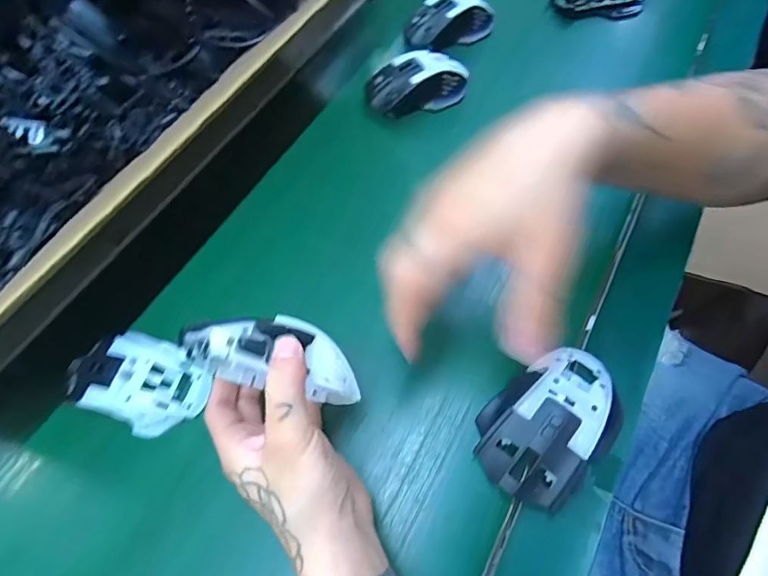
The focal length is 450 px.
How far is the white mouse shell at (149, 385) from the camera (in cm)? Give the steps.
Edge pixels: (76, 359), (193, 419)
Real size ≈ 9.9 cm
Apparent size = √((193 - 76)² + (419 - 359)²) = 131 px
Depth = focal length · real size / apparent size = 450 · 9.9 / 131 = 34.0 cm
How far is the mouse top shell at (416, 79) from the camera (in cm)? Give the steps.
Edge pixels: (364, 90), (469, 75)
Real size ≈ 11.4 cm
Apparent size = √((469 - 364)² + (90 - 75)²) = 106 px
Depth = focal length · real size / apparent size = 450 · 11.4 / 106 = 48.4 cm
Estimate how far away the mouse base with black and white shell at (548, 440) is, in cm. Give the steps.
Edge pixels: (603, 362), (496, 486)
Real size ≈ 11.1 cm
Apparent size = √((603 - 496)² + (486 - 362)²) = 164 px
Depth = focal length · real size / apparent size = 450 · 11.1 / 164 = 30.5 cm
